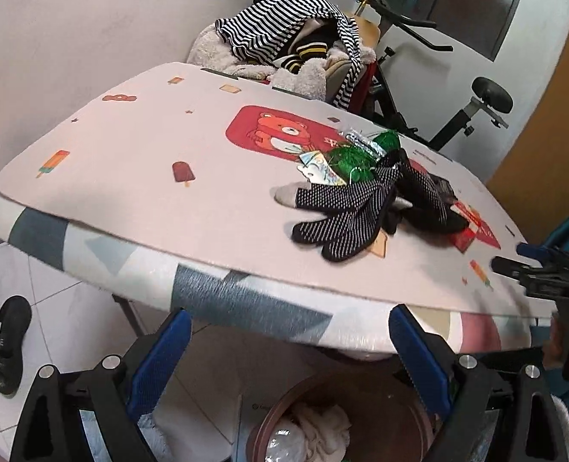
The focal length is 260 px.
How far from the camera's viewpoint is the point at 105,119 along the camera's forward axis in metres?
0.277

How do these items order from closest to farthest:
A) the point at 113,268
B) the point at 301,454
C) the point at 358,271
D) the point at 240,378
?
the point at 113,268, the point at 358,271, the point at 301,454, the point at 240,378

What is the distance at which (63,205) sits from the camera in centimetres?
17.3

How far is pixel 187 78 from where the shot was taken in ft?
1.490

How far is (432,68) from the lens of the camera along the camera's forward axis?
3.425 ft

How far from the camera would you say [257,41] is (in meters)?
0.733

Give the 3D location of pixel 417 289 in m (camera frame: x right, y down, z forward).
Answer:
(0.128, 0.056, 0.228)

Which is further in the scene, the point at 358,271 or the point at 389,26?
the point at 389,26

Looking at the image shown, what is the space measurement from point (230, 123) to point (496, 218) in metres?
0.579

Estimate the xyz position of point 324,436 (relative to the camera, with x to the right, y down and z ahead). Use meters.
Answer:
(0.062, 0.329, 0.324)

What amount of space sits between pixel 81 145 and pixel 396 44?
1577 millimetres

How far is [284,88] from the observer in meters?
0.711

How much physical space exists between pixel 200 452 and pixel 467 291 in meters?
0.599

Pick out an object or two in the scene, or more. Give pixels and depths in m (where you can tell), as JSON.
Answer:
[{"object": "table", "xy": [140, 155], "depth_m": 0.247}, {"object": "clear wrapper", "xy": [285, 450]}, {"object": "exercise bike", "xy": [478, 104], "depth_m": 0.778}, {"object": "brown bin", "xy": [410, 425], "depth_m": 0.285}]

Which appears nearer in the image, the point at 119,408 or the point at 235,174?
the point at 119,408

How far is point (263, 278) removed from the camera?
0.631 ft

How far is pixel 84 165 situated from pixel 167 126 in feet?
0.415

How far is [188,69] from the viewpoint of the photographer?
0.503 m
